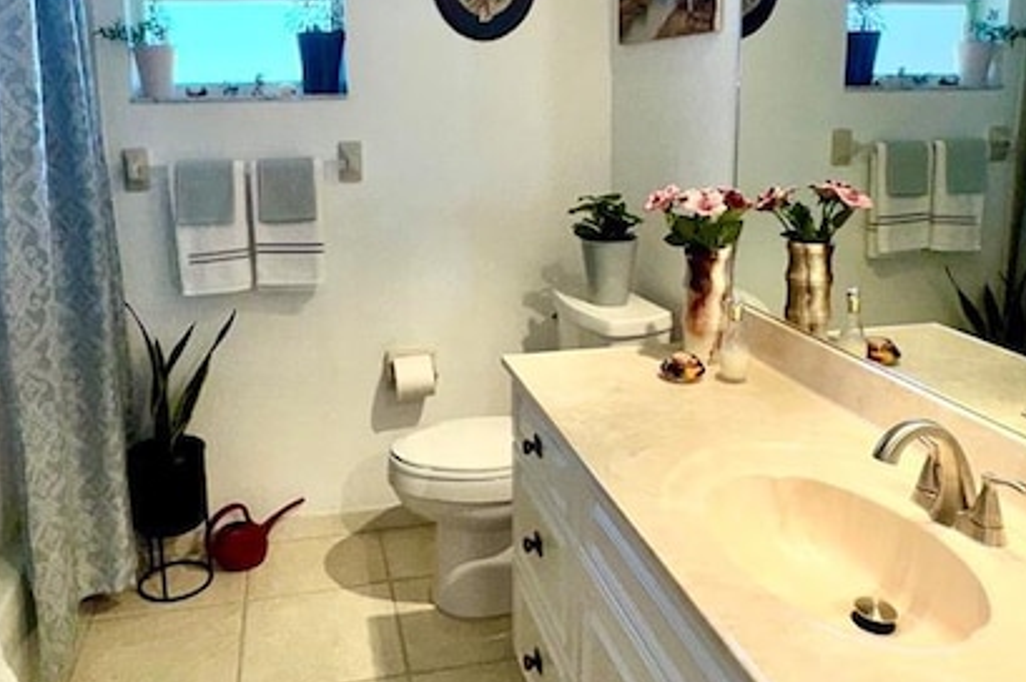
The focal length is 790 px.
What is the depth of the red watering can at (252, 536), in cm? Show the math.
Opposite edges: (210, 564), (304, 498)
Real span ~ 34.7 cm
Span in the image = sqrt((304 - 210)**2 + (564 - 498)**2) = 115 px
Distance from the camera = focal length * real span / span in the image = 790 * 34.7 / 115 = 238.4 cm
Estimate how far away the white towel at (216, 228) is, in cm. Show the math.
Opposite edges: (204, 158), (216, 298)
Real span ~ 41.0 cm
Span in the image = sqrt((216 - 204)**2 + (298 - 158)**2) = 141 px
Distance from the camera = focal length * real span / span in the image = 790 * 41.0 / 141 = 229.7 cm
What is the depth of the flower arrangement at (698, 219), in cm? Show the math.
Opposite edges: (645, 204), (752, 207)
Real span ~ 23.0 cm
Span in the image = sqrt((752 - 645)**2 + (207 - 204)**2) = 107 px
Distance from the camera = focal length * real span / span in the image = 790 * 23.0 / 107 = 169.8 cm
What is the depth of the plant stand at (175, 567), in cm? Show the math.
Opposite edges: (139, 572), (214, 572)
Real span ~ 22.4 cm
Span in the image = 214 - 139 = 75 px
Distance from the camera = focal length * real span / span in the image = 790 * 22.4 / 75 = 235.9 cm
